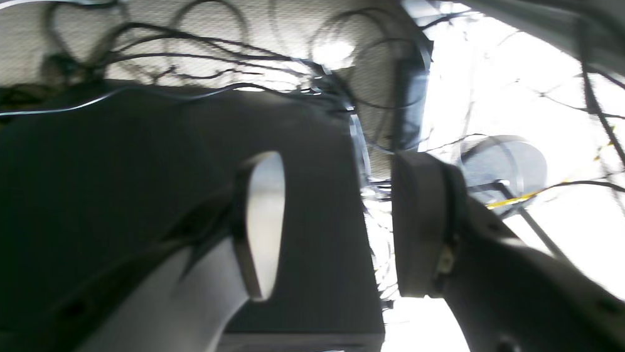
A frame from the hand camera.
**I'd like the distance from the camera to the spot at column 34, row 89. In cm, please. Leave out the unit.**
79.0

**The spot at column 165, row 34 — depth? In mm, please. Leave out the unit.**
718

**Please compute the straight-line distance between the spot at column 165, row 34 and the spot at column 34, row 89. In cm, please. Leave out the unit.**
32.5

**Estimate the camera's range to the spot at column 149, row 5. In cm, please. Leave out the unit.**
69.6

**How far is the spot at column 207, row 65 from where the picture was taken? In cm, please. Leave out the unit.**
74.0

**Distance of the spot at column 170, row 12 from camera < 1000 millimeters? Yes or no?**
yes

